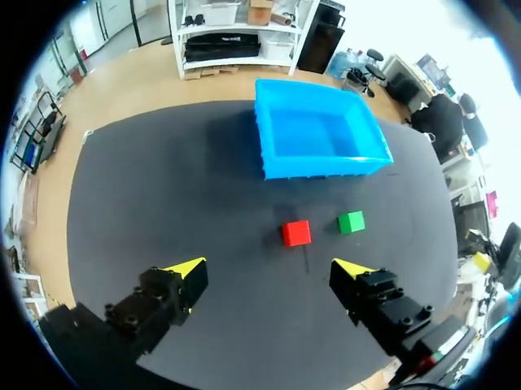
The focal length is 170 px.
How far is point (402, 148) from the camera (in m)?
0.365
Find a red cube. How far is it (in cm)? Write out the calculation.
Location: (295, 232)
Opposite edges: (294, 222), (298, 245)
Apparent size = sqrt((298 - 294)^2 + (245 - 222)^2) = 23 px
Actual size: about 3.1 cm
Depth = focal length * actual size / apparent size = 170 * 3.1 / 23 = 22.9 cm
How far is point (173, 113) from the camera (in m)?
0.276
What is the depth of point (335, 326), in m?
0.210
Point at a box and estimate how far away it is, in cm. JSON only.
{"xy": [317, 138], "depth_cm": 30.0}
